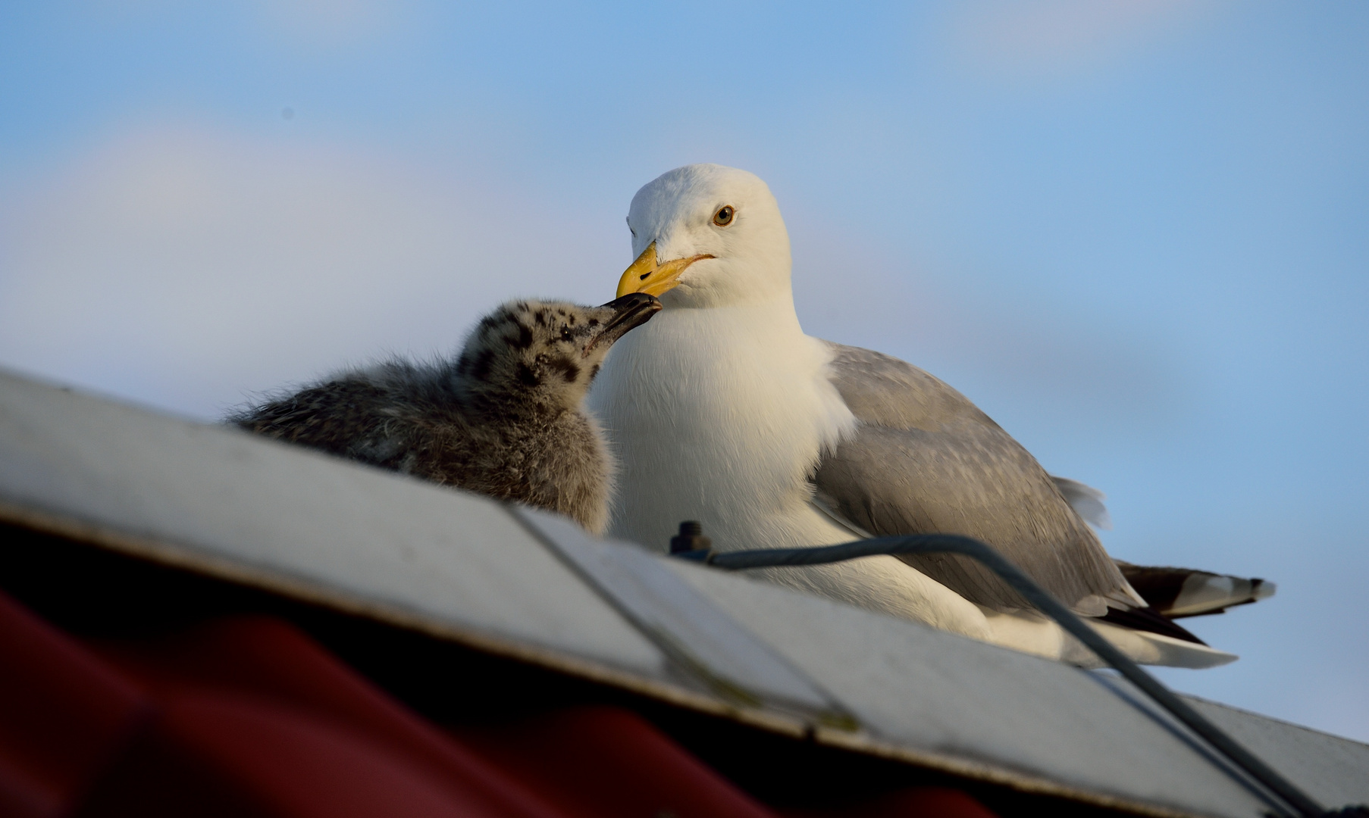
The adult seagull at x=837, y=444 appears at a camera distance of 979mm.
